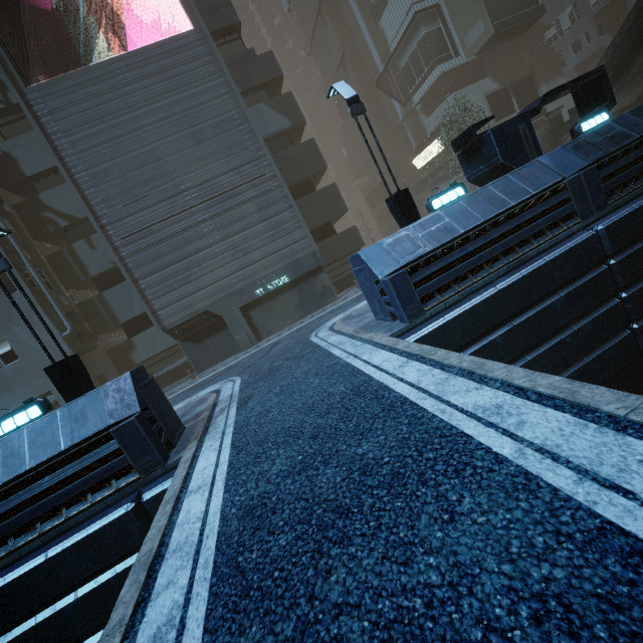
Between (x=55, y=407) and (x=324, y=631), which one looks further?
(x=55, y=407)

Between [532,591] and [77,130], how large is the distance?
21062 mm

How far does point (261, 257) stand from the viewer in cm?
1712

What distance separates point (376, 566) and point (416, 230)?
7185 millimetres

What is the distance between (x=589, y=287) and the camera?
315 inches

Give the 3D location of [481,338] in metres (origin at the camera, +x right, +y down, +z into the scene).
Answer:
(3.79, 0.39, 7.61)

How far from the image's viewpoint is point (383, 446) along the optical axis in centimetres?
361

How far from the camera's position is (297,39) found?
75.2 metres

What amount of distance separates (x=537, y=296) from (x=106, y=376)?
24.8m

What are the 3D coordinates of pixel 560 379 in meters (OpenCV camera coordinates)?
(2.37, 0.57, 3.20)

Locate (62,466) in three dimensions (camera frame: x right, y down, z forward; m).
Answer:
(-5.11, 2.87, 6.35)

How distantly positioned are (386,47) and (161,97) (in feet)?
88.0

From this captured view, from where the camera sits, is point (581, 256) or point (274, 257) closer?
point (581, 256)

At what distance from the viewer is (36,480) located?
626cm

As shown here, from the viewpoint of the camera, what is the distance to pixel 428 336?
7145mm

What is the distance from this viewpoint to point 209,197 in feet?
53.9

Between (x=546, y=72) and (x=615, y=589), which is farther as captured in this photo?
(x=546, y=72)

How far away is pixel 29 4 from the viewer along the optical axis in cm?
2827

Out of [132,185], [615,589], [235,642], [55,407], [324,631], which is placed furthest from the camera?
[55,407]

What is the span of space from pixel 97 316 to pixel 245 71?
16866 millimetres

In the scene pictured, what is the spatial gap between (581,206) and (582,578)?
9.58 metres

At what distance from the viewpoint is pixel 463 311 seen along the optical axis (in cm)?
730

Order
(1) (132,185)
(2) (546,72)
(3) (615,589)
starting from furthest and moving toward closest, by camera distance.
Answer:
(2) (546,72) > (1) (132,185) > (3) (615,589)
